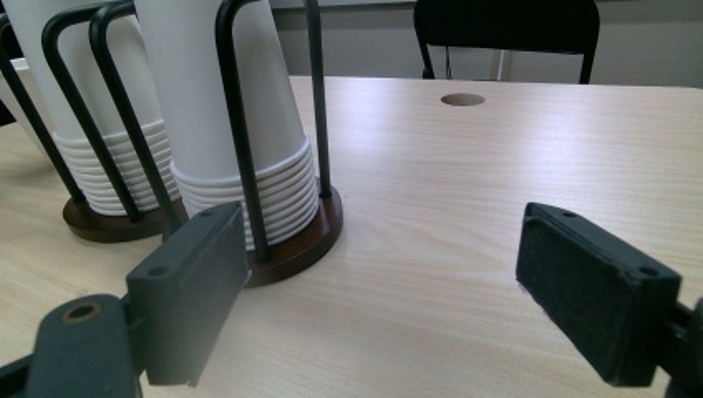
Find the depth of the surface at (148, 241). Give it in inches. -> Approximately 8.7in.
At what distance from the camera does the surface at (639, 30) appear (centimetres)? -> About 116.0cm.
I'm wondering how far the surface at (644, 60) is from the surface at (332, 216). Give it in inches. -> Straight line: 58.0in.
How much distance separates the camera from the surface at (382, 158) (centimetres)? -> Somewhere near 29.8cm.
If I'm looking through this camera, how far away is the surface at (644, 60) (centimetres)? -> Approximately 119.2cm.
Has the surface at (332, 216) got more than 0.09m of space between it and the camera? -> Yes.
